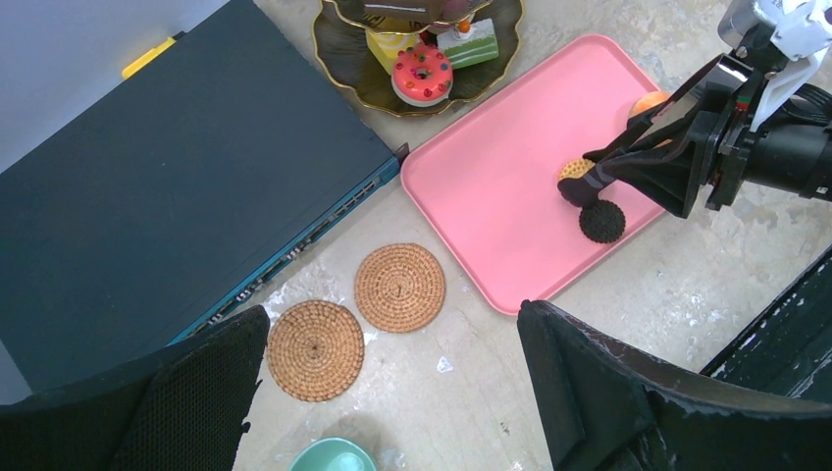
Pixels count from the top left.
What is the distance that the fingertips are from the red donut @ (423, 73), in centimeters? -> About 37.3 centimeters
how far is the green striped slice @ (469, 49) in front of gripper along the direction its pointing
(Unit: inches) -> About 15.5 inches
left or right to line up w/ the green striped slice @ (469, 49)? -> Right
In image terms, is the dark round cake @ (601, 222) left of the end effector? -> No
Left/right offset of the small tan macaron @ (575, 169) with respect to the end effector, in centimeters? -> 17.8 centimeters to the right
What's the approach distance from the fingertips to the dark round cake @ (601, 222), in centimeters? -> About 24.4 centimeters
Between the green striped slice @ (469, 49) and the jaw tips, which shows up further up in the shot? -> The green striped slice @ (469, 49)
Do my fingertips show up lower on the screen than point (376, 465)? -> No
